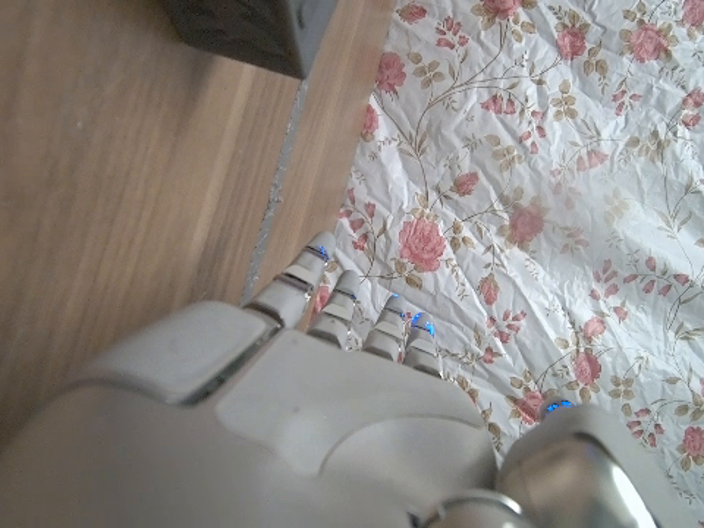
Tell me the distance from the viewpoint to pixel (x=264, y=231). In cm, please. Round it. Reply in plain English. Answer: Pixel (x=264, y=231) has a depth from the camera of 29 cm.
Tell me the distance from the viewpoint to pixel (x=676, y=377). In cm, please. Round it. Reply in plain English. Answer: Pixel (x=676, y=377) has a depth from the camera of 46 cm.
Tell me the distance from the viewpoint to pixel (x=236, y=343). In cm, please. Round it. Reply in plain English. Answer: Pixel (x=236, y=343) has a depth from the camera of 8 cm.
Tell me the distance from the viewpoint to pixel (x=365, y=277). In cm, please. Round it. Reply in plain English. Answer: Pixel (x=365, y=277) has a depth from the camera of 53 cm.
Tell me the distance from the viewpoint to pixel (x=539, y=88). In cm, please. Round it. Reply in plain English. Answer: Pixel (x=539, y=88) has a depth from the camera of 50 cm.
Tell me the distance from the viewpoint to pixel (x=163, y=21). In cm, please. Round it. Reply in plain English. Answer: Pixel (x=163, y=21) has a depth from the camera of 14 cm.
